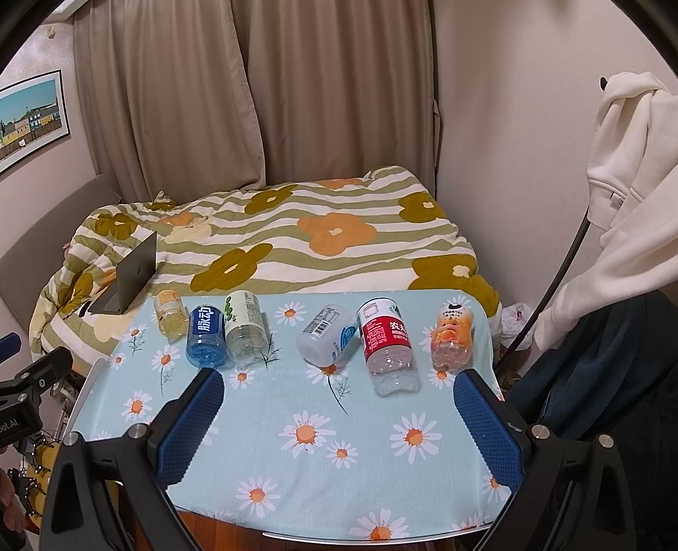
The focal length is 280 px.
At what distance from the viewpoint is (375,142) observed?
150.6 cm

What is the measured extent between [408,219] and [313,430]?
0.899 metres

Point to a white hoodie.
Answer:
(642,176)

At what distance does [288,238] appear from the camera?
0.951 m

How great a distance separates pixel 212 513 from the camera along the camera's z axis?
0.207 m

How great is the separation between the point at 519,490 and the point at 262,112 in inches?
63.55

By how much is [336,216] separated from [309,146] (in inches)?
24.79

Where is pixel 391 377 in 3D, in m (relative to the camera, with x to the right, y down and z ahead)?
(0.069, 0.133, 0.342)

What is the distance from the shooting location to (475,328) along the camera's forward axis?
0.382 m

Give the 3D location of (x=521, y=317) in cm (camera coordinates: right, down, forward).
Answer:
(57.3, 12.1, 72.7)

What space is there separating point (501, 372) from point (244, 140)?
5.153ft

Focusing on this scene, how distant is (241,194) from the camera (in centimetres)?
140.9

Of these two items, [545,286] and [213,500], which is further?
[545,286]

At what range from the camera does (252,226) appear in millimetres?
1131

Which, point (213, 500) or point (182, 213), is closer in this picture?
point (213, 500)

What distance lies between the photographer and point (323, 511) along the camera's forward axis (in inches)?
8.66

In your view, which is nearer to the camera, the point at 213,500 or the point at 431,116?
the point at 213,500

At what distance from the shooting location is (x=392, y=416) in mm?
313
